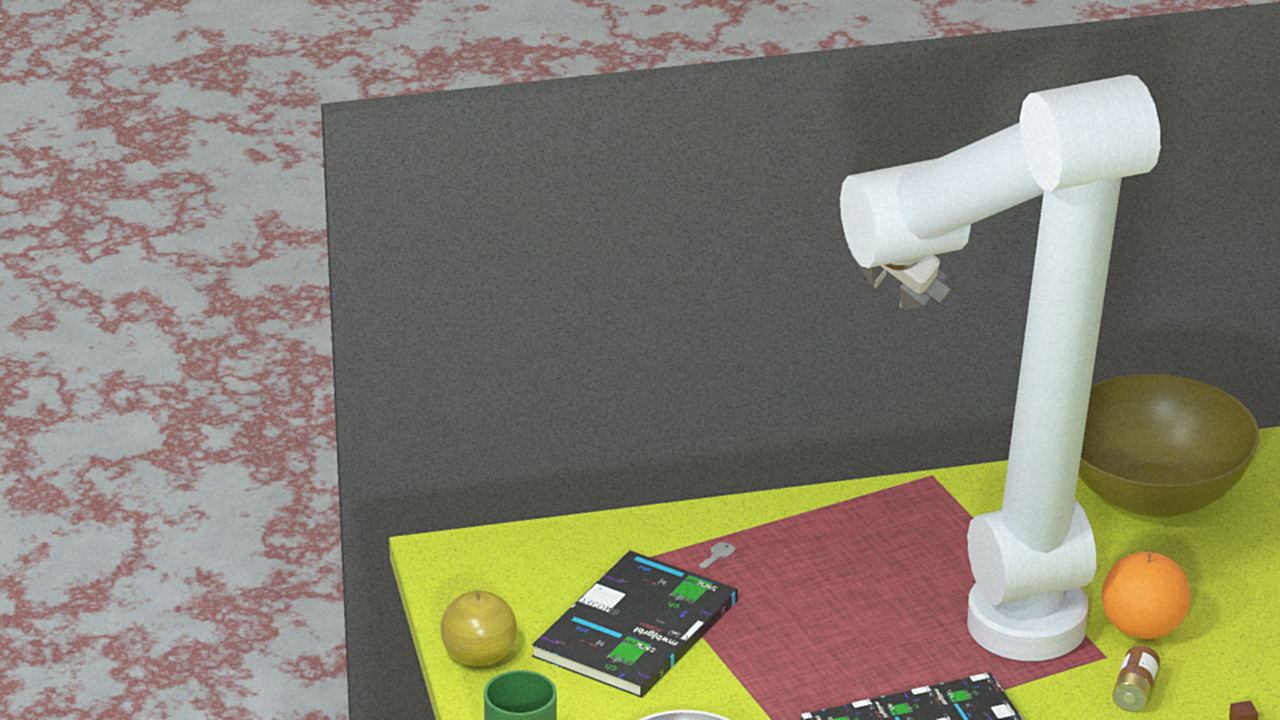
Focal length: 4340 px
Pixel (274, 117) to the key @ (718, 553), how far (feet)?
They're about 8.7 feet apart.
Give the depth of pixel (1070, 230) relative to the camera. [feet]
12.4 feet.
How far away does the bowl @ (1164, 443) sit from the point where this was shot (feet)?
The depth is 14.3 feet.
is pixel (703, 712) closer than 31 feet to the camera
yes
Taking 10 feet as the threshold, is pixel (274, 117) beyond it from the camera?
yes
